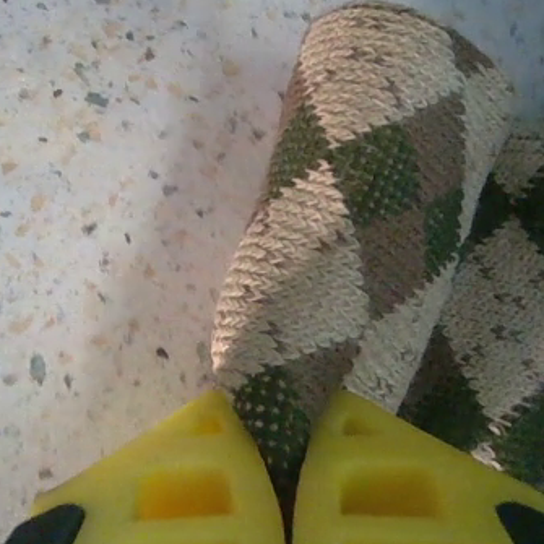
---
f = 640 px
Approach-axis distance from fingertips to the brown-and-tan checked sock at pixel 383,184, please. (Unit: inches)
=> 0.5 in
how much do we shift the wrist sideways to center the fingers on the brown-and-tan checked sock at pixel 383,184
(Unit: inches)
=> Right 0.5 in
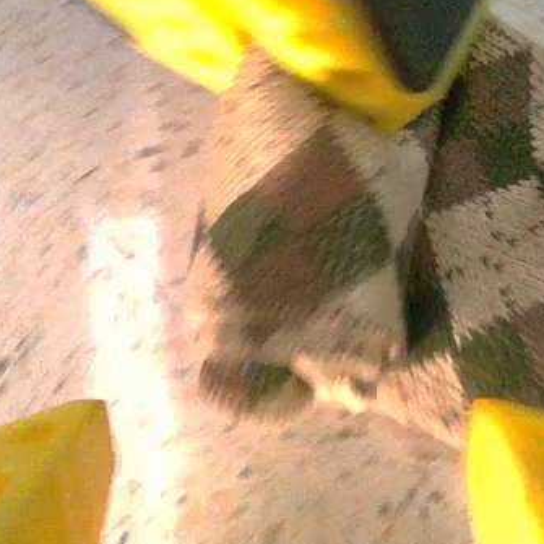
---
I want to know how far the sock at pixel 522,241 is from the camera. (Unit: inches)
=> 4.8 in
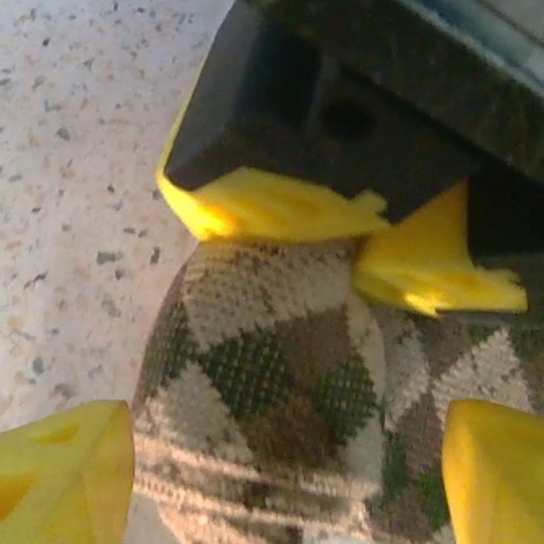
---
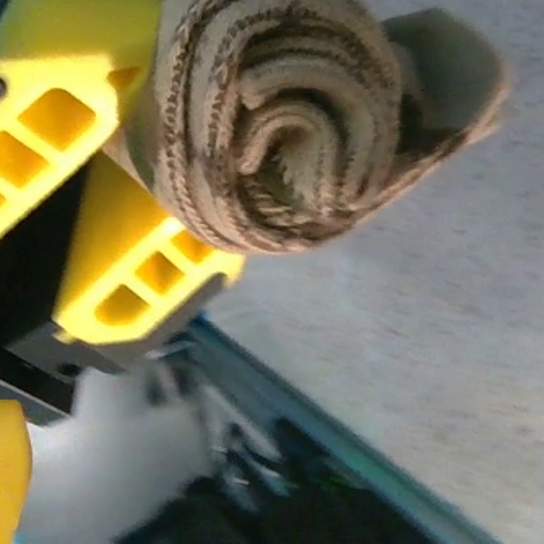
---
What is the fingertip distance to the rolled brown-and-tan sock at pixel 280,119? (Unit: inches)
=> 1.8 in
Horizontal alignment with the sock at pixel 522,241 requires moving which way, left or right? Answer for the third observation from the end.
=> Right
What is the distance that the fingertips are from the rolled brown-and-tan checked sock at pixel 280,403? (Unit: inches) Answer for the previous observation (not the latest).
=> 0.2 in
